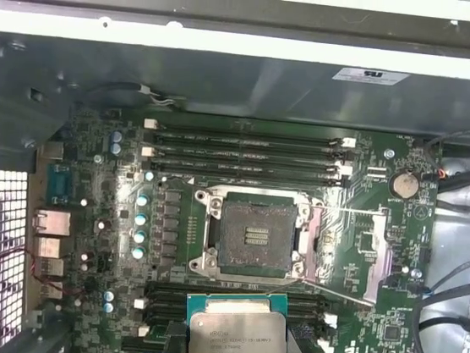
quick depth q: does the bare socket need to go farther from the cam or closer to the cam to get to the cpu?
=> Closer
Hey, quick question: would the bare socket be narrow enough for the gripper if the fingers open to 2 inches? Return a boolean.
=> False
With respect to the picture, does the cpu head down or up to reach the bare socket?
=> Up
